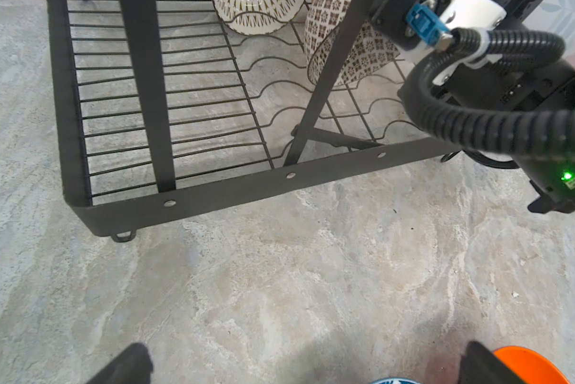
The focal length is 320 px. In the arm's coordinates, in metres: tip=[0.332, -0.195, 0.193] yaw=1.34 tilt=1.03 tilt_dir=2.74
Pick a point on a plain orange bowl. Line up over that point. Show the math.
Plain orange bowl: pixel (527, 363)
Spot straight below the gripper: (239, 375)
Error right in the image ≈ 0.230 m
Error up in the image ≈ 0.005 m
Image right, in the arm's axes = (cos(yaw), sin(yaw)) = (cos(1.34), sin(1.34)) = (0.229, 0.973)
Image up, in the arm's axes = (-sin(yaw), cos(yaw)) = (-0.973, 0.229)
Move = error right · image right + error up · image up = 0.230 · (0.229, 0.973) + 0.005 · (-0.973, 0.229) = (0.048, 0.225) m
Target = tip + move = (0.332, -0.195) + (0.048, 0.225) = (0.380, 0.030) m
Distance to move = √(0.048² + 0.225²) = 0.230 m
Already lined up (within 0.02 m)? 0.230 ≥ 0.02, so no
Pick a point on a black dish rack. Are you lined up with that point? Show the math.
Black dish rack: pixel (197, 125)
Spot straight below the gripper: (239, 375)
Error right in the image ≈ -0.064 m
Error up in the image ≈ 0.206 m
Image right, in the arm's axes = (cos(yaw), sin(yaw)) = (cos(1.34), sin(1.34)) = (0.229, 0.973)
Image up, in the arm's axes = (-sin(yaw), cos(yaw)) = (-0.973, 0.229)
Move = error right · image right + error up · image up = -0.064 · (0.229, 0.973) + 0.206 · (-0.973, 0.229) = (-0.215, -0.015) m
Target = tip + move = (0.332, -0.195) + (-0.215, -0.015) = (0.117, -0.210) m
Distance to move = √((-0.215)² + (-0.015)²) = 0.216 m
Lined up (within 0.02 m)? 0.216 ≥ 0.02, so no
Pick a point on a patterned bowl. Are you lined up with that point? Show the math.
Patterned bowl: pixel (251, 12)
Spot straight below the gripper: (239, 375)
Error right in the image ≈ -0.023 m (as if seen from straight overhead; perspective puts the point's pixel right of the landing spot)
Error up in the image ≈ 0.349 m
Image right, in the arm's axes = (cos(yaw), sin(yaw)) = (cos(1.34), sin(1.34)) = (0.229, 0.973)
Image up, in the arm's axes = (-sin(yaw), cos(yaw)) = (-0.973, 0.229)
Move = error right · image right + error up · image up = -0.023 · (0.229, 0.973) + 0.349 · (-0.973, 0.229) = (-0.345, 0.058) m
Target = tip + move = (0.332, -0.195) + (-0.345, 0.058) = (-0.013, -0.137) m
Distance to move = √((-0.345)² + 0.058²) = 0.350 m
Lined up (within 0.02 m)? 0.350 ≥ 0.02, so no
